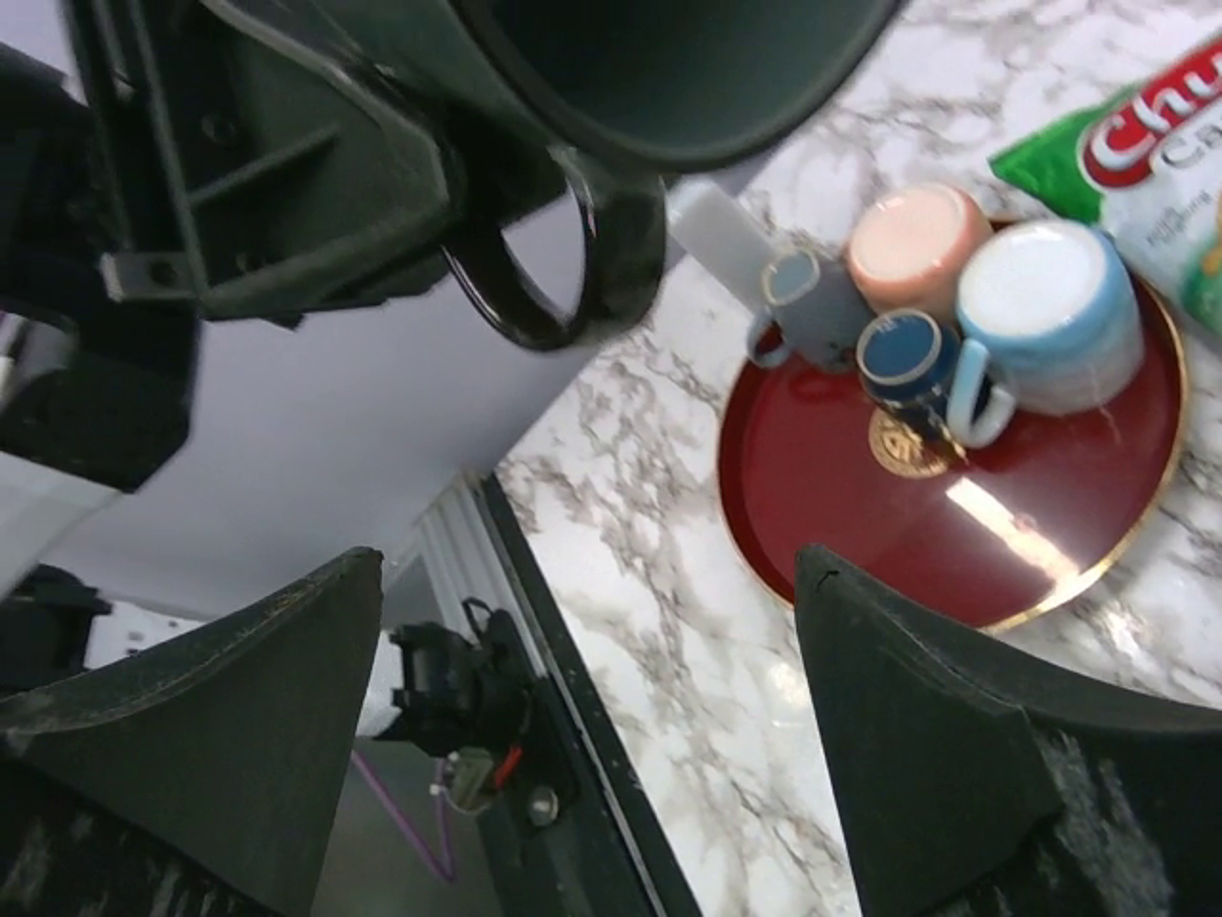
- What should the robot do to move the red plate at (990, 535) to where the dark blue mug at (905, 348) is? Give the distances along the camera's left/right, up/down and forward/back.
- left by 0.055 m, up by 0.114 m and back by 0.008 m
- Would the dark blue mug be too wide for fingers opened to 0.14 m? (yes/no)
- no
